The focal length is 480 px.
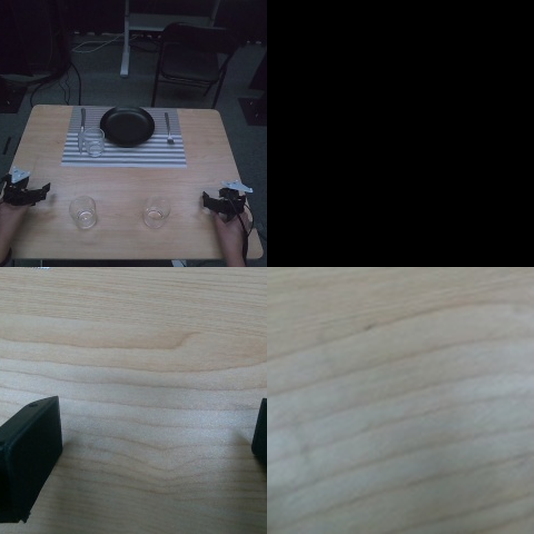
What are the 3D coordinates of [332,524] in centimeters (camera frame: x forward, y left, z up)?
(11.9, 1.7, -3.0)

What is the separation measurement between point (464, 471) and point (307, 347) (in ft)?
0.19

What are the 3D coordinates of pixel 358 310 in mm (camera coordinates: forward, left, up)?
(149, 13, 28)

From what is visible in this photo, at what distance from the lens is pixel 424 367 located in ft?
0.47

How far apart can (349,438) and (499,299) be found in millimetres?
68

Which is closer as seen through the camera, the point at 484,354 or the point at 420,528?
the point at 420,528

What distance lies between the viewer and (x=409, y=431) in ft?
0.44

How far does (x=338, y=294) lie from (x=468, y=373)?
0.05m

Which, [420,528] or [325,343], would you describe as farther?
[325,343]

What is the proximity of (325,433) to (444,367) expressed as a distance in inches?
1.60

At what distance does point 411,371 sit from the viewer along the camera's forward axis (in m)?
0.14

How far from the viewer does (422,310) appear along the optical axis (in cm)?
15.2

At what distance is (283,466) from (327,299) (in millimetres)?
56

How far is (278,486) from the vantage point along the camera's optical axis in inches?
4.78

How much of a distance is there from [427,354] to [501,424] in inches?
1.16

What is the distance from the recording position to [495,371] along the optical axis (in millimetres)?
145

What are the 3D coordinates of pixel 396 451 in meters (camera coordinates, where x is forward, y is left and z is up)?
(0.130, 0.002, -0.013)

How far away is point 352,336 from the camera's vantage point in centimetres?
14.4

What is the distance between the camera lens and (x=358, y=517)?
121 millimetres

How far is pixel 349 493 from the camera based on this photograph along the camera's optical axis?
0.12m
